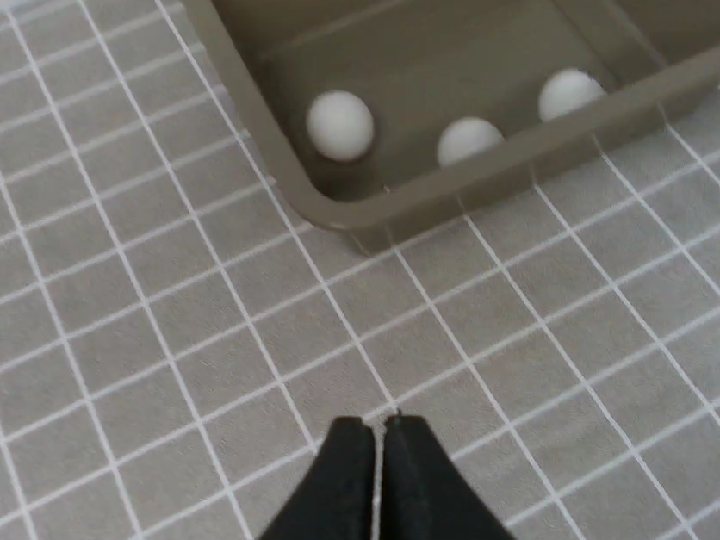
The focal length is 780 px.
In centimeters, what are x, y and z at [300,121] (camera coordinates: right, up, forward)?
(-3.6, 9.0, 47.5)

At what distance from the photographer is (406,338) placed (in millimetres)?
417

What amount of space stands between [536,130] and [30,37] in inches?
13.66

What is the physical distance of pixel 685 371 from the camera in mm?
405

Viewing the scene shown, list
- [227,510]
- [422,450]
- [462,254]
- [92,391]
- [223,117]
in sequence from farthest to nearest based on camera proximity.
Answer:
1. [223,117]
2. [462,254]
3. [92,391]
4. [227,510]
5. [422,450]

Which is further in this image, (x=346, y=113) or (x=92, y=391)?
(x=346, y=113)

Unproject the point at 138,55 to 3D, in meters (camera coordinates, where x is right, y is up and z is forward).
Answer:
(-0.144, 0.139, 0.509)

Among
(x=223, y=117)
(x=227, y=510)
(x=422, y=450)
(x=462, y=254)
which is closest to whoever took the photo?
(x=422, y=450)

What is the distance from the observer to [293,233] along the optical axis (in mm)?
448

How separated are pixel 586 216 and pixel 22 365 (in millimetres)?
322

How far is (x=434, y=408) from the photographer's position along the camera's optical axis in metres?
0.398

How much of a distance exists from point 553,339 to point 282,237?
0.161 meters

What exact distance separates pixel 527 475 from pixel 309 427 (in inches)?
4.36

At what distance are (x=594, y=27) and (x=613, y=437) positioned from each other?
0.271m

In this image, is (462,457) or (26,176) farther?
(26,176)

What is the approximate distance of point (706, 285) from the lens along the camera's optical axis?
42.8cm

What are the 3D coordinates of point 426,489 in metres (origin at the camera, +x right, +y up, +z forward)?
(0.008, -0.026, 0.091)

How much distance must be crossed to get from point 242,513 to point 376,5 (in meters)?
0.333

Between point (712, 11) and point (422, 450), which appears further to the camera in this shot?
point (712, 11)

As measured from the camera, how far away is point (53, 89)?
0.498 m

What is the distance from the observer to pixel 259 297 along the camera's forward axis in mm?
430

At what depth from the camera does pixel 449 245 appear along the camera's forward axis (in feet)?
1.449

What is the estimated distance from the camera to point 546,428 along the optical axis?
0.392m
